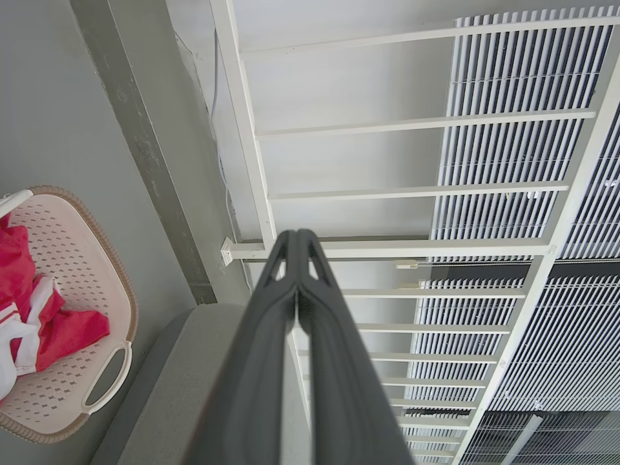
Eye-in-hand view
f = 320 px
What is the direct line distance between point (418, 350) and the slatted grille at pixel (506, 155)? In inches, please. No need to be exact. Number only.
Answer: 33
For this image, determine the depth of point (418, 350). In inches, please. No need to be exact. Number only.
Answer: 52
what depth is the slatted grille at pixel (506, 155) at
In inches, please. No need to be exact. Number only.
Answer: 32
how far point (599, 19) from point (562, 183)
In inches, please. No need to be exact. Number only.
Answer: 15
